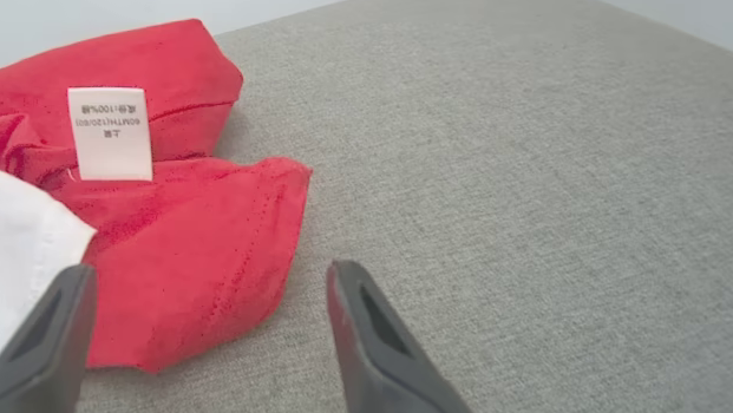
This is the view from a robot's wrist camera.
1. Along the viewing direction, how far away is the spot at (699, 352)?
19cm
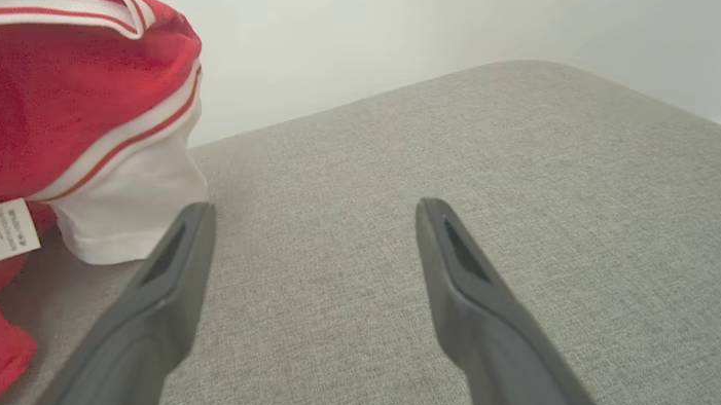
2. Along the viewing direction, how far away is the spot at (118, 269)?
31cm
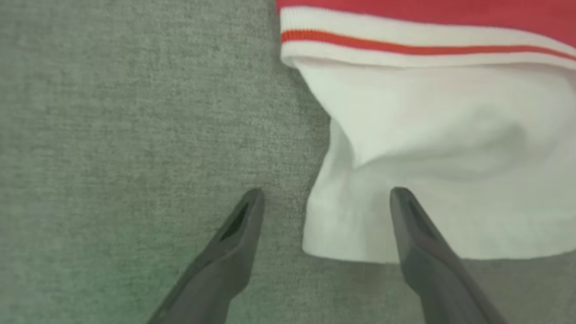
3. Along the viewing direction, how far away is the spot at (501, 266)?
12cm
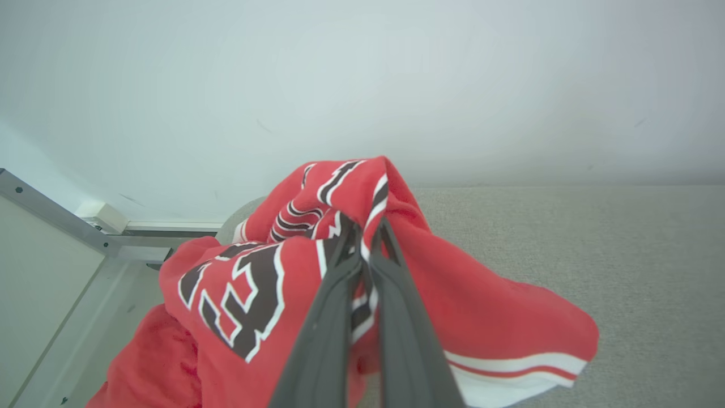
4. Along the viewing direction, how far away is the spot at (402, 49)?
36cm
